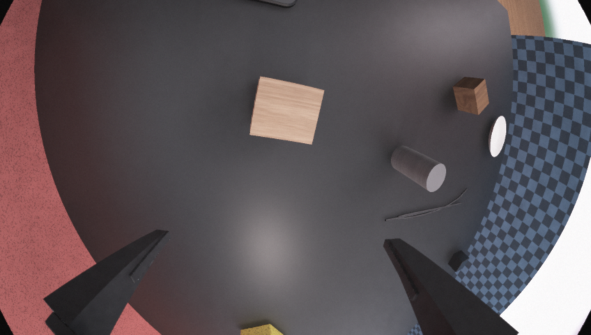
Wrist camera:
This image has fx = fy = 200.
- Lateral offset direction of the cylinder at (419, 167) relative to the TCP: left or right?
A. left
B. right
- B
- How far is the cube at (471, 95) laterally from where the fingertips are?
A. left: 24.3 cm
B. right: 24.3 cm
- B
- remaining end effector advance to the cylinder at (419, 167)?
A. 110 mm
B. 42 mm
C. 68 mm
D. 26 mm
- A
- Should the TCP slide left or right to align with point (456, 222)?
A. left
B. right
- B
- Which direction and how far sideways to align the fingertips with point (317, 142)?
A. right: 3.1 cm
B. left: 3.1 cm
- A
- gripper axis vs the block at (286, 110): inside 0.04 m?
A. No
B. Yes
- A
